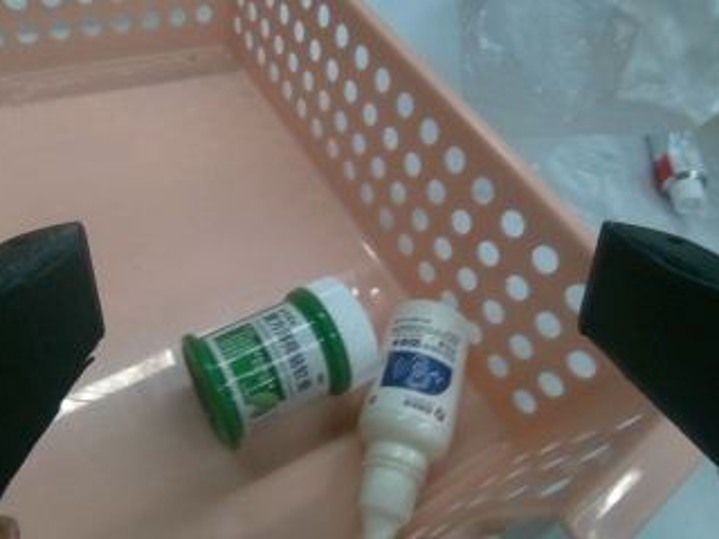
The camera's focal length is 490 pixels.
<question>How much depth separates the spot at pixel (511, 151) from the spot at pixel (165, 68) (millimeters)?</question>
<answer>101 millimetres</answer>
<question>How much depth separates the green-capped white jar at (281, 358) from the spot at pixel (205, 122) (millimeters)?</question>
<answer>98 millimetres</answer>
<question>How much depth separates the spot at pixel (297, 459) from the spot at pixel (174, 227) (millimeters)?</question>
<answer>38 millimetres</answer>
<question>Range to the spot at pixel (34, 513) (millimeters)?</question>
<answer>136 millimetres</answer>
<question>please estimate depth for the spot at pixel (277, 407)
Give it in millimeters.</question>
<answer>145 millimetres</answer>
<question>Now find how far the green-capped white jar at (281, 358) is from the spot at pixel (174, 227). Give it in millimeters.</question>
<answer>92 millimetres</answer>
